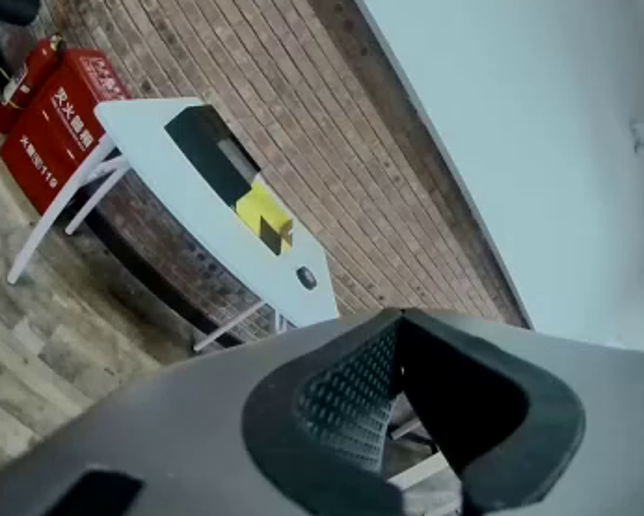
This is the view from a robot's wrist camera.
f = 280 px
Question: please estimate depth for pixel x=423, y=244
In cm, please. Reply in plain English.
Answer: About 130.9 cm.

Question: How far is the black box from me, looking through this camera, in cm? Reply in plain English.
Answer: The black box sits about 61.4 cm away.

Question: Does this frame include the table? Yes or no?
Answer: Yes

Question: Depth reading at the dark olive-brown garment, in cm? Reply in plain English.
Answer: I can't answer that: there isn't a dark olive-brown garment in the photo.

Question: Need depth of pixel x=611, y=12 from the camera. In cm, please. Reply in plain English.
Answer: It's 55.4 cm away.

